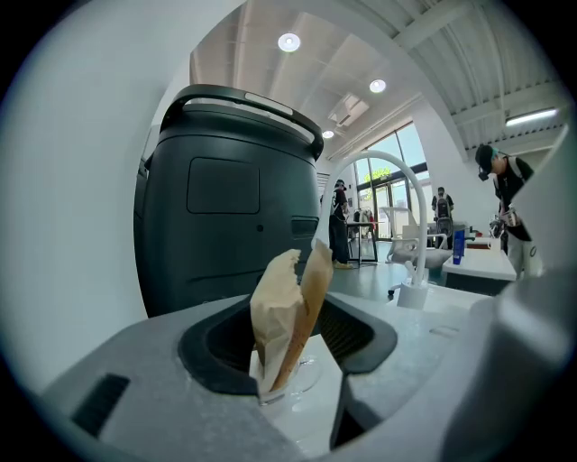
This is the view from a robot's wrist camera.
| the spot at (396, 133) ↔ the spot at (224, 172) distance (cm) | 628.4 |
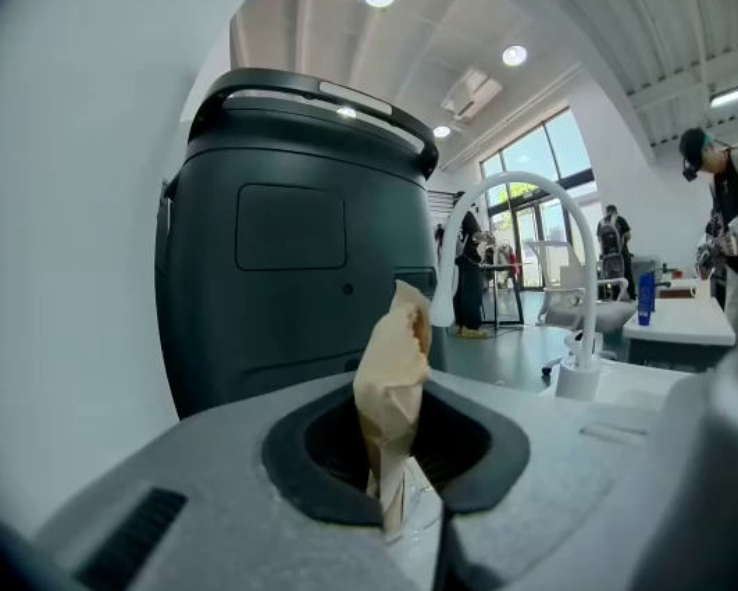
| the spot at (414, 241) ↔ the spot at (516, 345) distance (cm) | 180.9 |
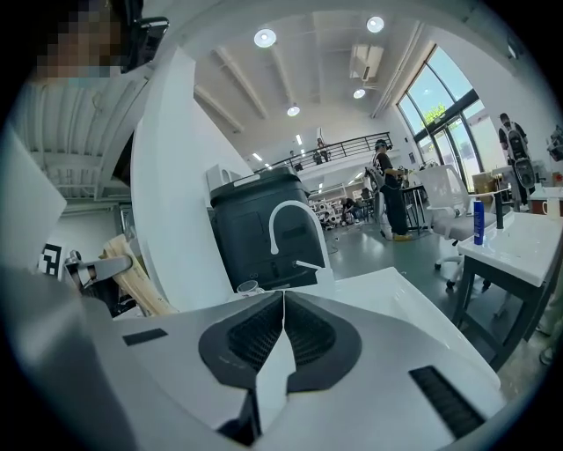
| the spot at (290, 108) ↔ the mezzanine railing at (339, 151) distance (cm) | 252.1 |
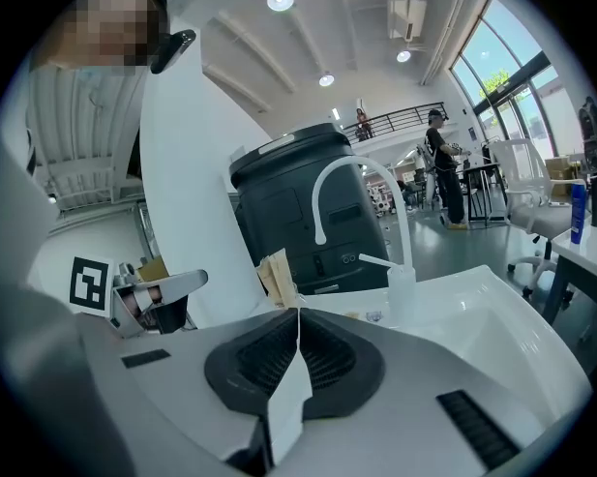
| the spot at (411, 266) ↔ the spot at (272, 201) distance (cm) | 47.5 |
